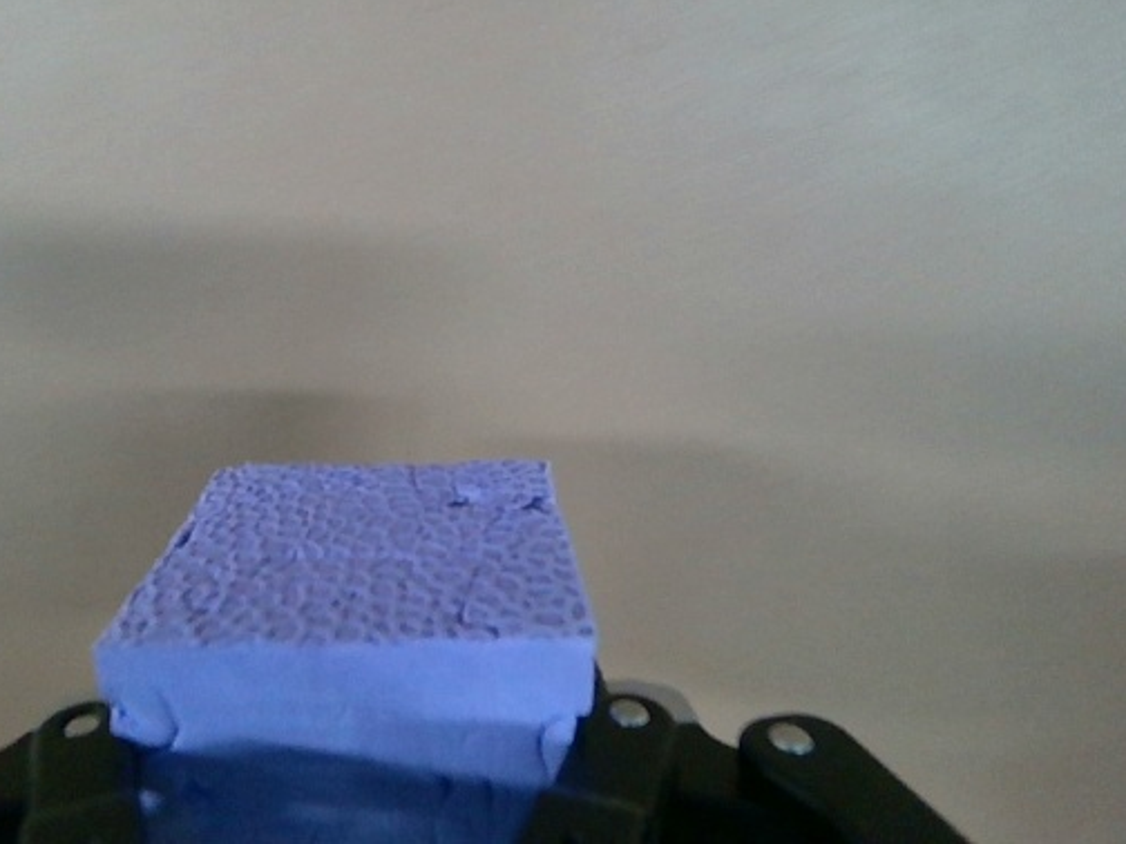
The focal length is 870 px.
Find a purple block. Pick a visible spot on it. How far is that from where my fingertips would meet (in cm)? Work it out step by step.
Where the fingertips would meet: pixel (381, 626), depth ≈ 16.4 cm
Purple block: pixel (392, 615), depth ≈ 11.5 cm
Forward = object depth - fingertip depth = 11.5 - 16.4 = -4.9 cm
Right of the fingertips ≈ 0.5 cm
Down from the fingertips ≈ -1.9 cm
Total distance = sqrt(forward^2 + right^2 + down^2) = sqrt((-4.9)^2 + 0.5^2 + (-1.9)^2) = 5.3 cm
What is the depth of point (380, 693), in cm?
11.0
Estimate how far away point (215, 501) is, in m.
0.152
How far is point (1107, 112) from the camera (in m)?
0.227
